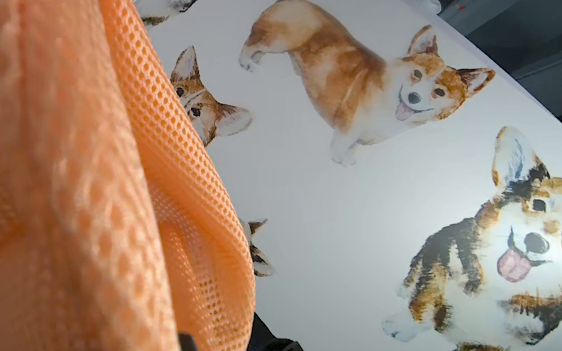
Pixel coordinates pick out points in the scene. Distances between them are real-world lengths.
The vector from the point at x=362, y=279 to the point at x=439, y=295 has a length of 12 cm.
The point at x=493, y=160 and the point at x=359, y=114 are 23 cm apart.
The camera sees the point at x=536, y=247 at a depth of 81 cm.
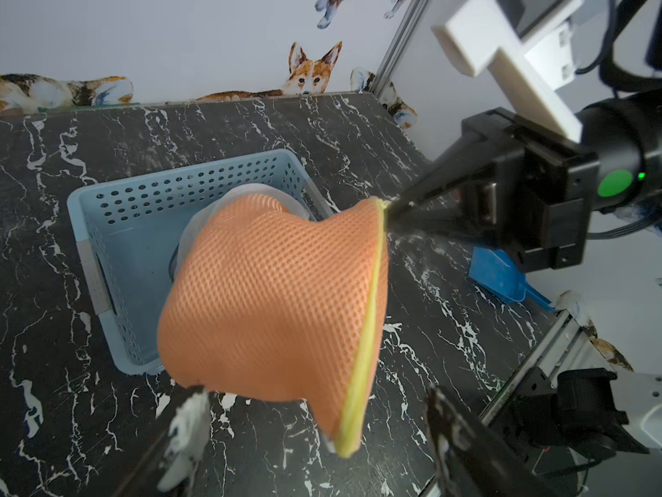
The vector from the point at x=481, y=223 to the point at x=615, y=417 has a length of 35 cm.
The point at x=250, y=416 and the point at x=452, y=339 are 35 cm apart.
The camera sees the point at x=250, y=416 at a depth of 33 cm.
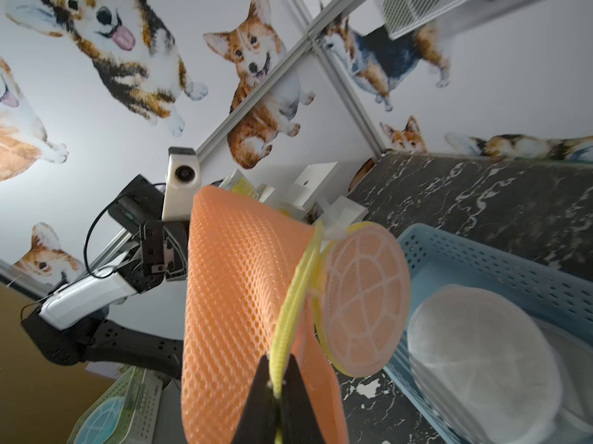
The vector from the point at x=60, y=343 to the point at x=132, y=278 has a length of 20 cm.
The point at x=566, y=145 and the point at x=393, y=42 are 38 cm apart.
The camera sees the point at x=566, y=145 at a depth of 48 cm.
